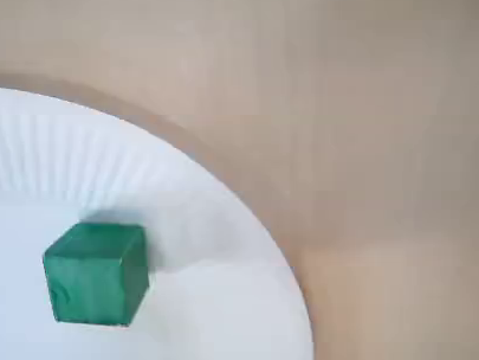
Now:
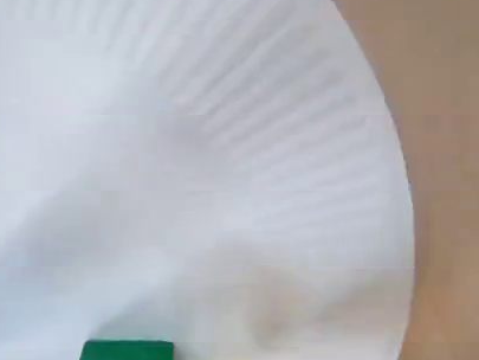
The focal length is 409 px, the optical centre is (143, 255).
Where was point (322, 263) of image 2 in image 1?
out of view
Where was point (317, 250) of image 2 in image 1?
out of view
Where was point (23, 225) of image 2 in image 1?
[48, 335]
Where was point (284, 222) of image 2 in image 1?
out of view
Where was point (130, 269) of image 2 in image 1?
out of view
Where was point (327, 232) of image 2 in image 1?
out of view
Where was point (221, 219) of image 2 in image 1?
out of view
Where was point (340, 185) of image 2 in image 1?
out of view
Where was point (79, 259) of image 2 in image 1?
out of view
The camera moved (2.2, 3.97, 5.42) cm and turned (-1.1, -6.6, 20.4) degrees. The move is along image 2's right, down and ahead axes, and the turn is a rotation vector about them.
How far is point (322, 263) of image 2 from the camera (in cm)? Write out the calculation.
Same point in image 1: out of view, so can't triangulate
Depth ≈ 9.8 cm
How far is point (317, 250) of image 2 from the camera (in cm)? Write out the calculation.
Same point in image 1: out of view, so can't triangulate
Depth ≈ 9.7 cm
